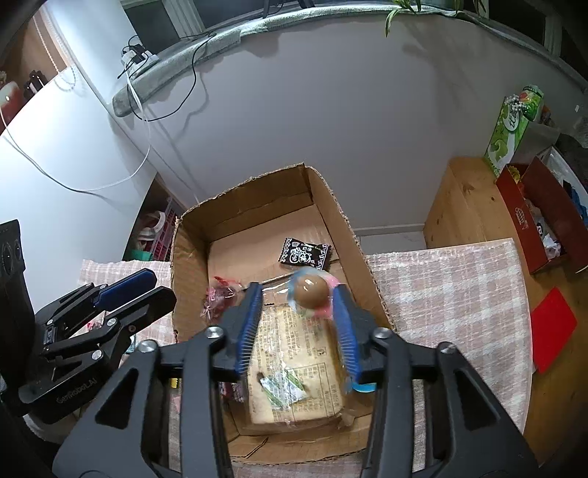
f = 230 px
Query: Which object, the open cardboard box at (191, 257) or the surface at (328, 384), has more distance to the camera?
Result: The open cardboard box at (191, 257)
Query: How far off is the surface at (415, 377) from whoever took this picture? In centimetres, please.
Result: 6.2 cm
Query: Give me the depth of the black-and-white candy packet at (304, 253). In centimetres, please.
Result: 23.0 cm
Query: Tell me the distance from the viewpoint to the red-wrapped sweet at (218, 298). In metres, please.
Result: 0.201 m
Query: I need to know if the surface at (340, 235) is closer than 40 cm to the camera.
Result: Yes
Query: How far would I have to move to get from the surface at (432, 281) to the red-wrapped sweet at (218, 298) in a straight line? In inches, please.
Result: 8.4 in
